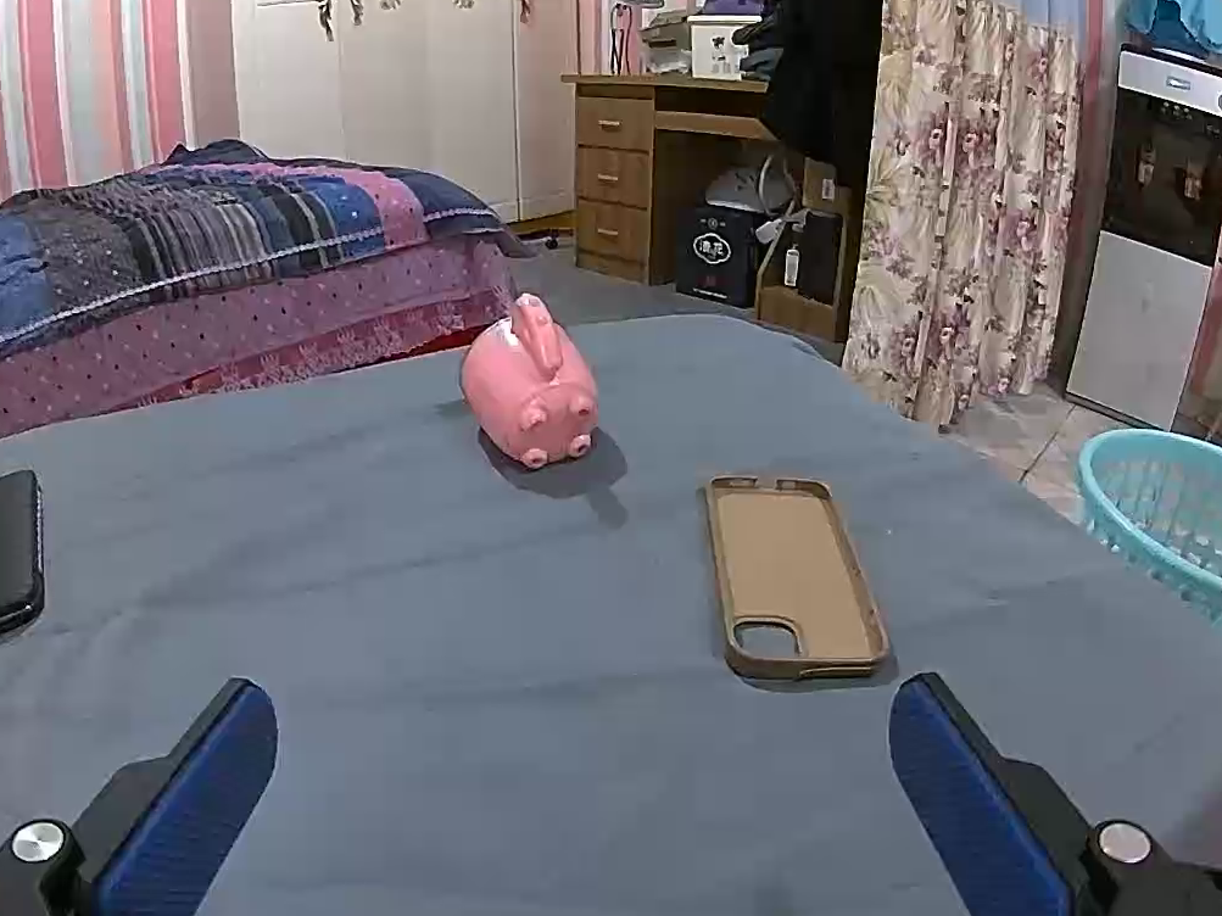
From the viewpoint of this photo, the pink pig toy is 43.1 centimeters away.
The physical width of the pink pig toy comes out to 7.2 centimeters.
Straight-line distance, the pink pig toy at pixel (528, 379) to the turquoise basket at pixel (1177, 506): 55.9 centimeters.
